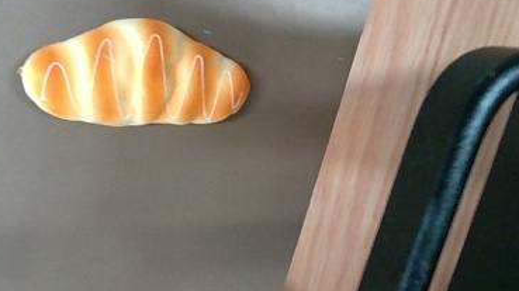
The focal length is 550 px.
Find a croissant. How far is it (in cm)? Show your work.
Position in the image: (135, 73)
Endpoints: (20, 72), (246, 72)
Size in pixels = 246 - 20 = 226 px
Physical size ~ 13.1 cm
Depth = focal length * physical size / size in pixels = 550 * 13.1 / 226 = 31.9 cm
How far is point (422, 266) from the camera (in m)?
0.10
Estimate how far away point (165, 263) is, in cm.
37.4
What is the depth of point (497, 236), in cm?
12.3
